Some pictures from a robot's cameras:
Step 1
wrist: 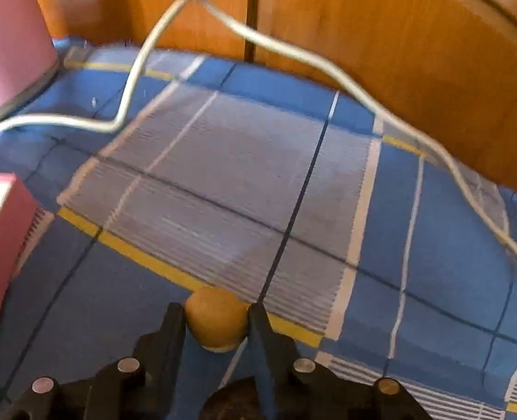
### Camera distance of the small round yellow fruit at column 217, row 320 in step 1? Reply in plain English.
10.2 centimetres.

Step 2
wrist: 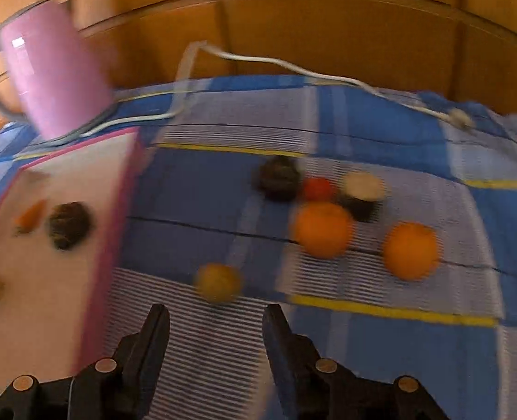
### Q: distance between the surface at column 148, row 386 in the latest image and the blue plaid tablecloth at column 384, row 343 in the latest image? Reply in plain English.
approx 13.7 centimetres

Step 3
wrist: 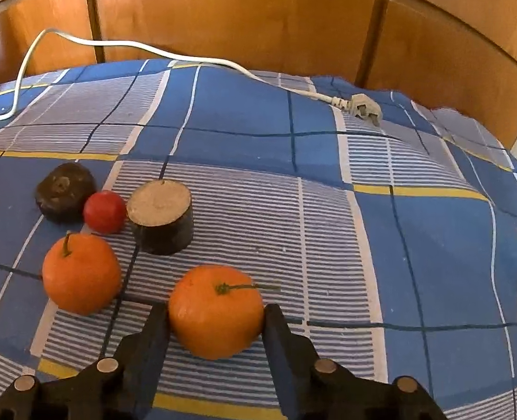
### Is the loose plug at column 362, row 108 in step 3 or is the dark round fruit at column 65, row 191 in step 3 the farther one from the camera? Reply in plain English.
I think the loose plug.

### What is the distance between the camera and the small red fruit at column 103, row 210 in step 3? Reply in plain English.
That's 13.5 centimetres.

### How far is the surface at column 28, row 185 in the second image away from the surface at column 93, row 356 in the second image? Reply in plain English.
Looks like 28.4 centimetres.

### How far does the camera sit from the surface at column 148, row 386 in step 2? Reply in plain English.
Somewhere near 6.7 centimetres.

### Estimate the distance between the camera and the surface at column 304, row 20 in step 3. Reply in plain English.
I'd estimate 30.5 centimetres.

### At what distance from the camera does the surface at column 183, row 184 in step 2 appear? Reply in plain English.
25.7 centimetres or so.

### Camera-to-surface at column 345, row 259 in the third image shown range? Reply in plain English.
Roughly 15.9 centimetres.

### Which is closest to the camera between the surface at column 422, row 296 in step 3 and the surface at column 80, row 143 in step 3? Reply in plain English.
The surface at column 422, row 296 in step 3 is the nearer one.

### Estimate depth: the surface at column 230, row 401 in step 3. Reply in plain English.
Approximately 9.9 centimetres.

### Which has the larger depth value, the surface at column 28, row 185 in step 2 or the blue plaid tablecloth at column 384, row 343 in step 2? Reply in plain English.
The more distant is the surface at column 28, row 185 in step 2.

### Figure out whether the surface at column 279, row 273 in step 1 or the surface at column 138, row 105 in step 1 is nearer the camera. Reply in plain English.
The surface at column 279, row 273 in step 1 is closest.

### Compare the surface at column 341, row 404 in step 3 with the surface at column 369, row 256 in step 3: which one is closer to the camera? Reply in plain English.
The surface at column 341, row 404 in step 3 is in front.

